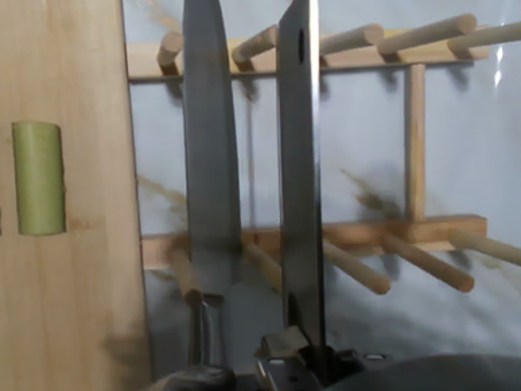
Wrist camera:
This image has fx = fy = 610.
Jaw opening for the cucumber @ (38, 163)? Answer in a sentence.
In reality, the cucumber @ (38, 163) is 2.4 centimetres wide.
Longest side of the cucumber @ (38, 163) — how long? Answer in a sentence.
The longest visible dimension of the cucumber @ (38, 163) is 6.0 centimetres.
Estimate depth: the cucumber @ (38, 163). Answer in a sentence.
The cucumber @ (38, 163) has a depth from the camera of 32.8 centimetres.
